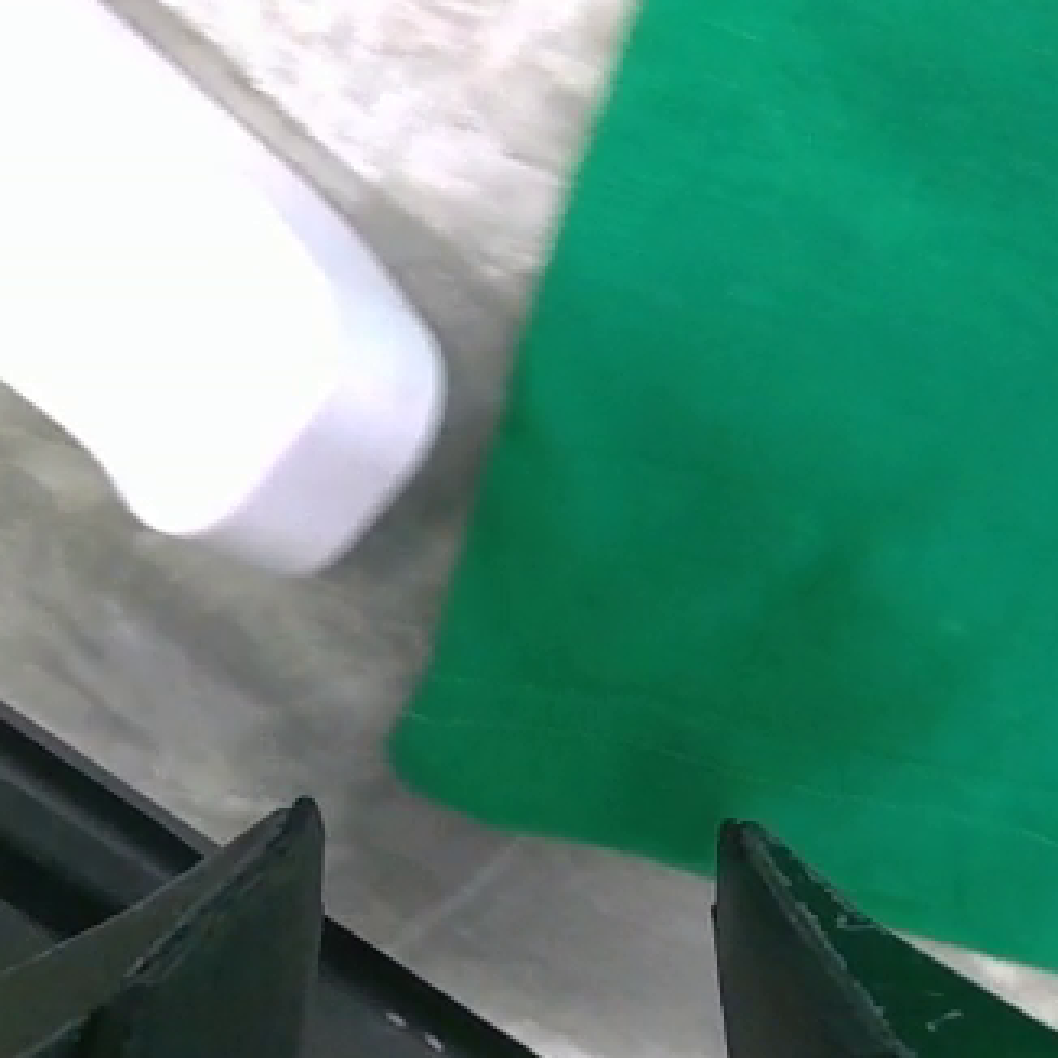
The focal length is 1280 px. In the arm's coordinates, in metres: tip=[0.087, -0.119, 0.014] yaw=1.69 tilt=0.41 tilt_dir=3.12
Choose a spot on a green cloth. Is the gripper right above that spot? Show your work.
Green cloth: at (1049, 478)
Where the gripper would land: (514, 790)
Error right in the image: about 0.060 m
Error up in the image: about 0.041 m
Image right, in the arm's axes = (cos(yaw), sin(yaw)) = (cos(1.69), sin(1.69)) = (-0.119, 0.993)
Image up, in the arm's axes = (-sin(yaw), cos(yaw)) = (-0.993, -0.119)
Move = error right * image right + error up * image up = 0.060 * (-0.119, 0.993) + 0.041 * (-0.993, -0.119) = (-0.048, 0.055) m
New position = tip + move = (0.087, -0.119) + (-0.048, 0.055) = (0.039, -0.064) m
Length of the move = sqrt((-0.048)^2 + 0.055^2) = 0.073 m
Lined up (within 0.02 m)? 0.073 >= 0.02, so no
